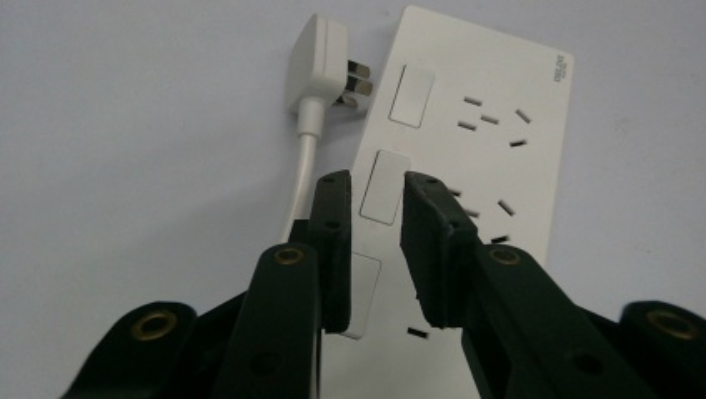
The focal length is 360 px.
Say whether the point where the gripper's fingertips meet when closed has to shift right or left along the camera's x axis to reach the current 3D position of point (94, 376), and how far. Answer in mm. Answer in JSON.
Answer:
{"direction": "left", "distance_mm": 47}

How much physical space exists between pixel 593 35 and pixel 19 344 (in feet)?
1.026

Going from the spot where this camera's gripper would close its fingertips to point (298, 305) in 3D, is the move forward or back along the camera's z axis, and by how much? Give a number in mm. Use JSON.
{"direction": "back", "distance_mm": 50}

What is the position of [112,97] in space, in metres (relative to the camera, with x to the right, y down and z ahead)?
(-0.117, -0.050, 0.174)

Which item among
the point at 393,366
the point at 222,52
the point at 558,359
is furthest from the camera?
the point at 222,52

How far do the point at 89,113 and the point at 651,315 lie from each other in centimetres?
21.8

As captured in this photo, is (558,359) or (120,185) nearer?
(558,359)

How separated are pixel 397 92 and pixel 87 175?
0.475 ft

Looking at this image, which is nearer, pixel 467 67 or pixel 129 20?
pixel 467 67

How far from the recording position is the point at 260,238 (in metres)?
0.161

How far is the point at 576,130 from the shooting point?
0.184 metres

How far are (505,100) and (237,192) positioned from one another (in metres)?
0.128

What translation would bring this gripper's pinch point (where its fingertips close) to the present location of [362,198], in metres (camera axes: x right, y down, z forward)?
(-0.006, -0.002, 0.032)

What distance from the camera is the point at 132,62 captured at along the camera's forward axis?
0.180 metres

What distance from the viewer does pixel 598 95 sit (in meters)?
0.191

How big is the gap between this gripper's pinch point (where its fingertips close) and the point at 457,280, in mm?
38

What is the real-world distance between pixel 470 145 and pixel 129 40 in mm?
177

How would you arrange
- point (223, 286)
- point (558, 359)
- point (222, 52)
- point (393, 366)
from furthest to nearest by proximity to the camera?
point (222, 52) > point (223, 286) > point (393, 366) > point (558, 359)

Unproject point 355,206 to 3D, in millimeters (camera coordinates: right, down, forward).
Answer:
(1, 3, 143)

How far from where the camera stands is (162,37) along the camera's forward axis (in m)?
0.185

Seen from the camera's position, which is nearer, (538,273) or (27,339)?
(538,273)

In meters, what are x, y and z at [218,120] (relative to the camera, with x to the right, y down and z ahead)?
(-0.065, -0.039, 0.175)

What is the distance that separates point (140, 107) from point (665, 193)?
0.858 ft

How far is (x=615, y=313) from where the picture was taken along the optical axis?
16.1cm

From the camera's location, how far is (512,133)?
0.511 ft

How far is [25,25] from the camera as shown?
0.182m

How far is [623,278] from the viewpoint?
0.165m
